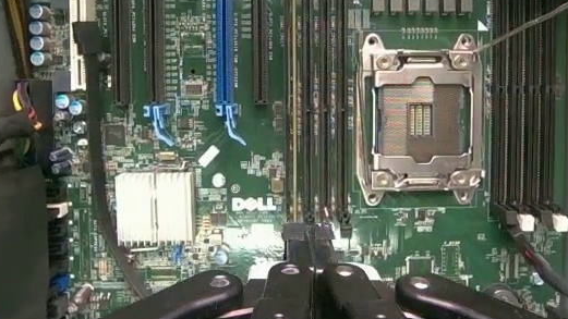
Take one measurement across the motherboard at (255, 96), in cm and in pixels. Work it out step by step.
Actual size ≈ 30.5 cm
Edge pixels: (56, 102), (563, 89)
Size in the image = √((563 − 56)² + (102 − 89)²) = 507 px
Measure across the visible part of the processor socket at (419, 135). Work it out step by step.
Actual size ≈ 8.4 cm
Edge pixels: (419, 50), (419, 191)
Size in the image = 191 − 50 = 141 px
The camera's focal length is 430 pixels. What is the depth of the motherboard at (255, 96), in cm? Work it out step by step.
Depth = focal length × actual size / size in the image = 430 × 30.5 / 507 = 25.9 cm
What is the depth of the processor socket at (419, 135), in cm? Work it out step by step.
Depth = focal length × actual size / size in the image = 430 × 8.4 / 141 = 25.6 cm
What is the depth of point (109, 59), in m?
0.252
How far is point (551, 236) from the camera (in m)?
0.265
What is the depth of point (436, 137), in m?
0.258
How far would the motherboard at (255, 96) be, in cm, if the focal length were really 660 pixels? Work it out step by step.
Depth = focal length × actual size / size in the image = 660 × 30.5 / 507 = 39.7 cm
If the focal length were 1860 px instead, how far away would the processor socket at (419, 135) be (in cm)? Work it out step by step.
Depth = focal length × actual size / size in the image = 1860 × 8.4 / 141 = 110.8 cm
